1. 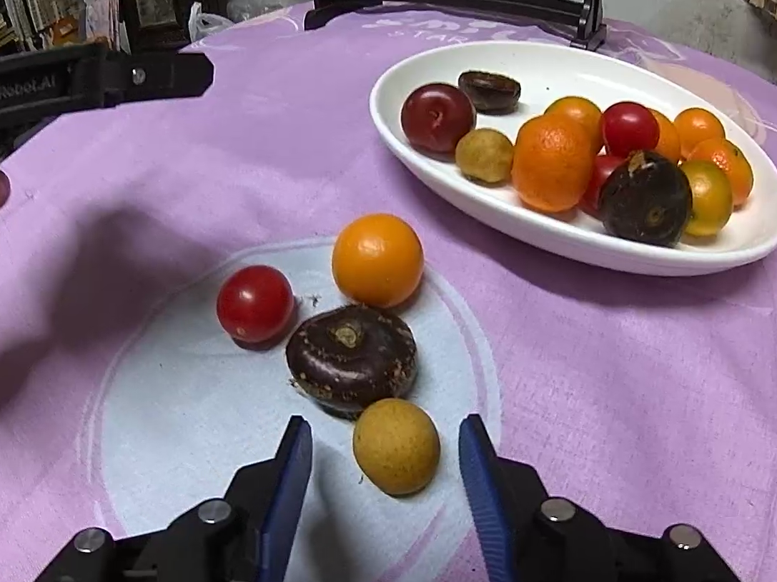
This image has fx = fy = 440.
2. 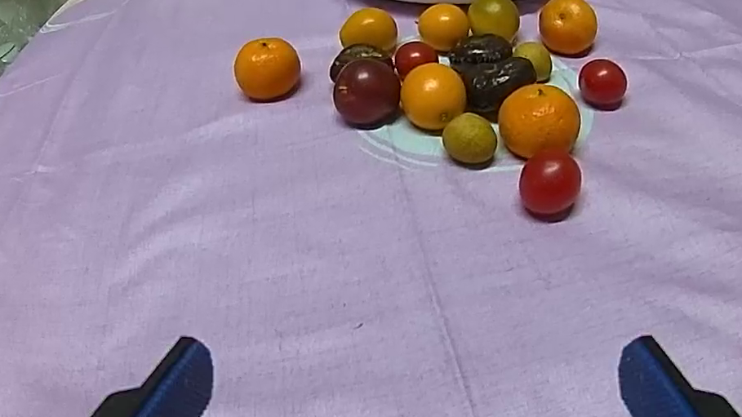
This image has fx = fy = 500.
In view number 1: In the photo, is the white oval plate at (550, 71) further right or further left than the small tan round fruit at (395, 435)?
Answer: right
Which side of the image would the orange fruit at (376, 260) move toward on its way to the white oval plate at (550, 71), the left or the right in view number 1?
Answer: right
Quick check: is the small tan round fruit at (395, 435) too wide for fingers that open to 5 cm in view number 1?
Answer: no
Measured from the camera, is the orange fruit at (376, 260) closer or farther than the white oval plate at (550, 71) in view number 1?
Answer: closer
